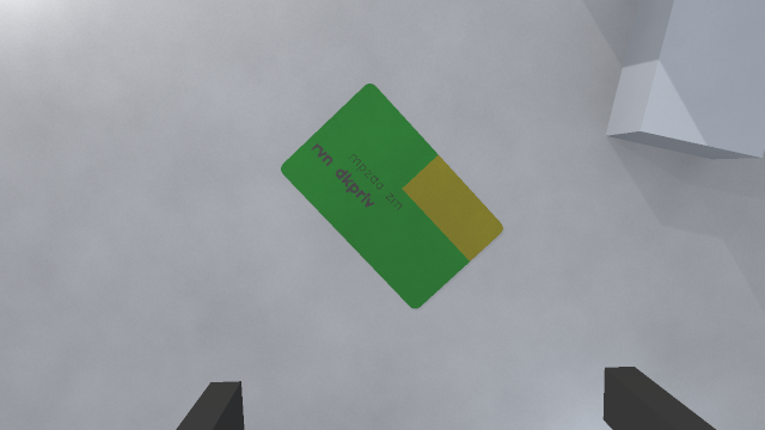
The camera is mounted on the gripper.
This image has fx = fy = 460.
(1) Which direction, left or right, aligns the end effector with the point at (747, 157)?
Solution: right
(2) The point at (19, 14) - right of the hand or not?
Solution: nope
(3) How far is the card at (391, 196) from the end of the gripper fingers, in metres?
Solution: around 0.11 metres
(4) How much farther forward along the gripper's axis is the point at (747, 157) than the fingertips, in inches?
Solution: around 3 inches
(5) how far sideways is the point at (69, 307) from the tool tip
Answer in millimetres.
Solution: 143 millimetres left
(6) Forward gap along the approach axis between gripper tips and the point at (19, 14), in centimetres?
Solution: around 10 centimetres
